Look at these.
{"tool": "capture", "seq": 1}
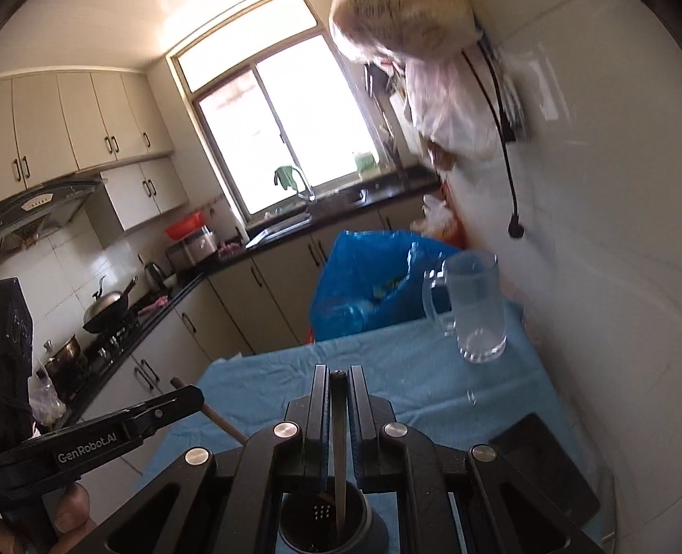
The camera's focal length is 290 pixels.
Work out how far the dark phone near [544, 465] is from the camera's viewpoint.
19.5 cm
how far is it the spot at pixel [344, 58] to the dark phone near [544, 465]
213.7 cm
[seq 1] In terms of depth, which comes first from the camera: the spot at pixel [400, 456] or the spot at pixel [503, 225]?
the spot at pixel [400, 456]
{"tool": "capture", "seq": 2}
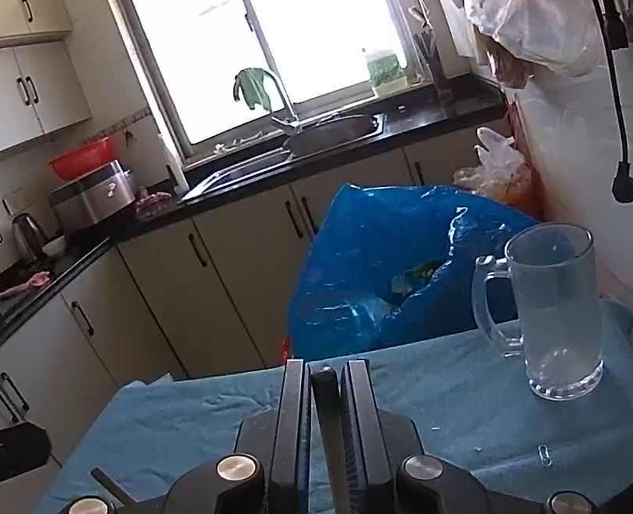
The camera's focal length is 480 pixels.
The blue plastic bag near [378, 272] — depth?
82.5 cm
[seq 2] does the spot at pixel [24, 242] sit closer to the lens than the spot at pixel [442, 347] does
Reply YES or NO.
NO
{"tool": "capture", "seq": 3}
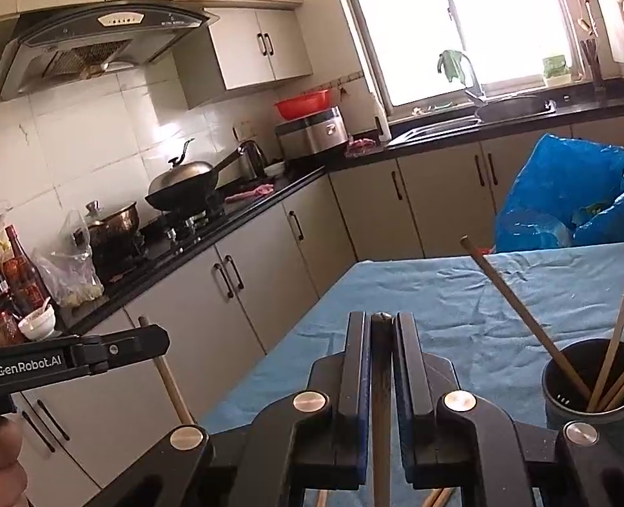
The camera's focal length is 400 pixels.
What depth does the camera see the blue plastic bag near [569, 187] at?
72.1 cm
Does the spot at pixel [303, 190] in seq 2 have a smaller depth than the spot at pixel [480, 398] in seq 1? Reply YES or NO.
NO
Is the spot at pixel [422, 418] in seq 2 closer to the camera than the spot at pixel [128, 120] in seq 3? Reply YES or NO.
YES
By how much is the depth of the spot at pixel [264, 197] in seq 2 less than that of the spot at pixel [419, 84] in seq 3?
51.6 cm
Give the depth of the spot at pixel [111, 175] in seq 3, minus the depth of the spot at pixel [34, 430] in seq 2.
136.6 cm
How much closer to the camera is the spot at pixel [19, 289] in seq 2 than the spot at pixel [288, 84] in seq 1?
29.7 cm
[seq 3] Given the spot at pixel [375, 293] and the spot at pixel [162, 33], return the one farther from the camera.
the spot at pixel [162, 33]
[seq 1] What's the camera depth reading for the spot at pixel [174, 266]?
162.1 cm
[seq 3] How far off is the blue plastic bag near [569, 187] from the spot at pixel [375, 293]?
49.9 cm
